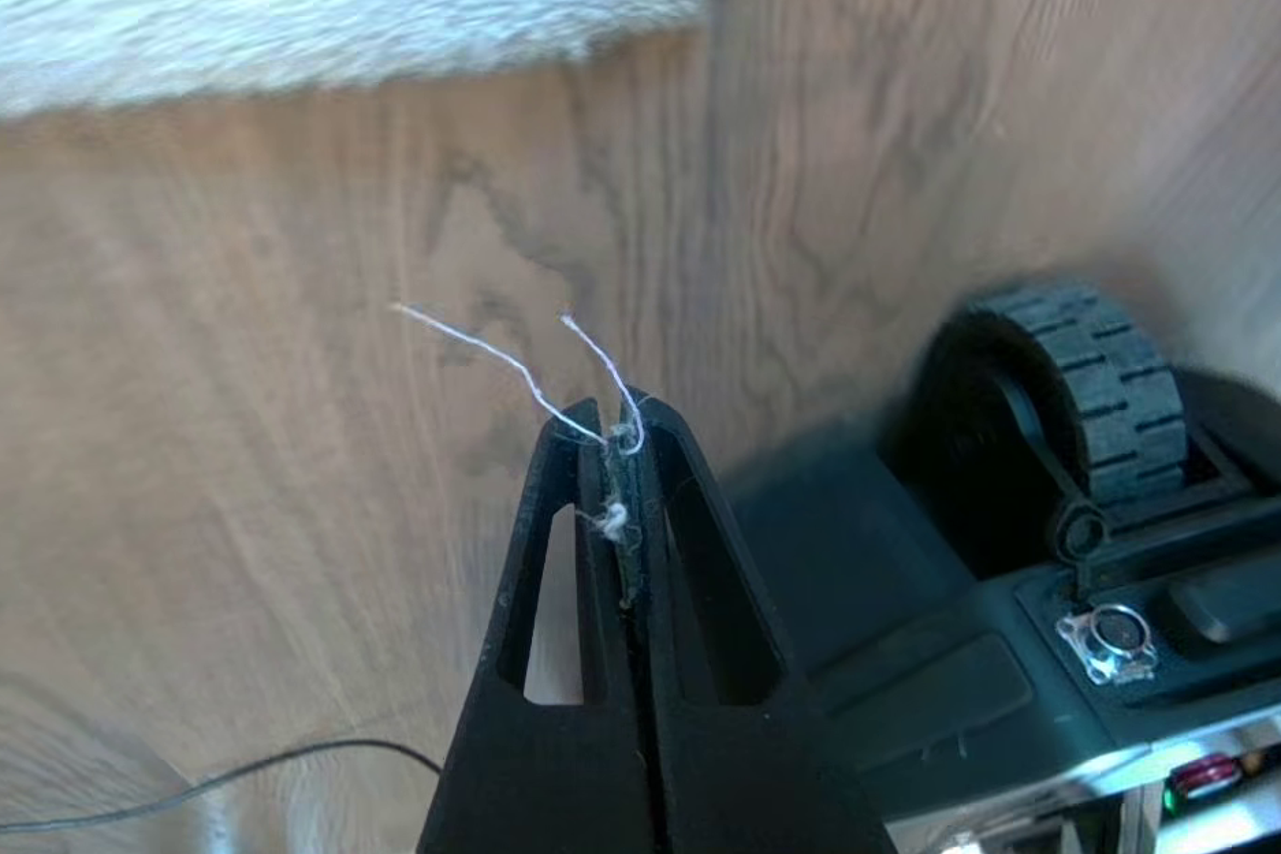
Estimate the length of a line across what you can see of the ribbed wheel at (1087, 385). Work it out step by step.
Actual size ≈ 12.6 cm
Edge pixels: (991, 296), (1183, 475)
Size in pixels = √((1183 − 991)² + (475 − 296)²) = 262 px
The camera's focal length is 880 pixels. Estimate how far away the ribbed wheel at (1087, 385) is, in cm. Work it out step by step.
Distance = focal length × actual size ÷ size in pixels = 880 × 12.6 ÷ 262 = 42.3 cm
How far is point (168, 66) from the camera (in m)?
0.27
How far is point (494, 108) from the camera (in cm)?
32.6
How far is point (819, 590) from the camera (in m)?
0.46
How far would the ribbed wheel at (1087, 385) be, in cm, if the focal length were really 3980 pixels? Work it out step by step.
Distance = focal length × actual size ÷ size in pixels = 3980 × 12.6 ÷ 262 = 191.4 cm
